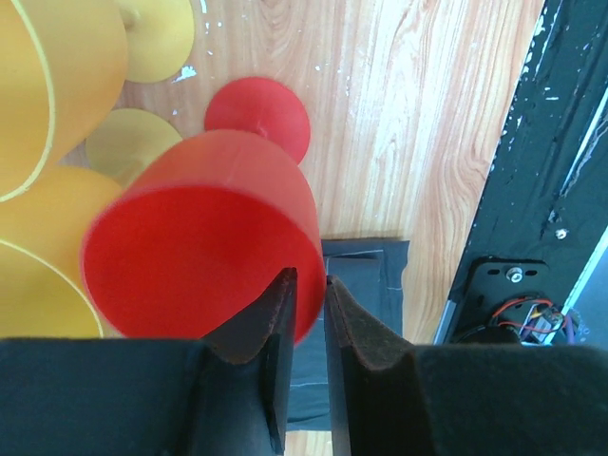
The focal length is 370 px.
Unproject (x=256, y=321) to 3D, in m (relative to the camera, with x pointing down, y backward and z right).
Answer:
(0.022, -0.091, -0.013)

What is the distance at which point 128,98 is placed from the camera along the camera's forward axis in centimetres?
25.0

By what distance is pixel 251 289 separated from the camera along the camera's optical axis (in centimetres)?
17.9

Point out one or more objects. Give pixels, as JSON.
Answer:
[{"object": "yellow glasses", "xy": [58, 86]}]

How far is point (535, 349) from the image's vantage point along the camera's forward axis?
34 mm

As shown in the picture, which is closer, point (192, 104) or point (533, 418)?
point (533, 418)

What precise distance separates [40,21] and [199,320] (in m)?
0.118

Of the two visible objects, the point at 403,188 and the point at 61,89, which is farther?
the point at 403,188

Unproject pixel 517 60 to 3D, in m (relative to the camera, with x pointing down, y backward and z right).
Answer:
(-0.115, -0.246, 0.139)

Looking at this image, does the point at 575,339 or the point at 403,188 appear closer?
the point at 403,188

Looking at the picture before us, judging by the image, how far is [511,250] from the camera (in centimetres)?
32.7

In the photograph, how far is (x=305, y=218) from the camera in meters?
0.134

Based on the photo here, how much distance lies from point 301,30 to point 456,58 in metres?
0.104

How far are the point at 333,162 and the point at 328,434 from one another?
36.4 centimetres

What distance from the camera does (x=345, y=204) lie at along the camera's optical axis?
29.9 cm

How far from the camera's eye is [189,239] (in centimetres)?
17.6

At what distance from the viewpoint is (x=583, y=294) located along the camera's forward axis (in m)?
0.358

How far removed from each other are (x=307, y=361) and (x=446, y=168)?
22.0cm
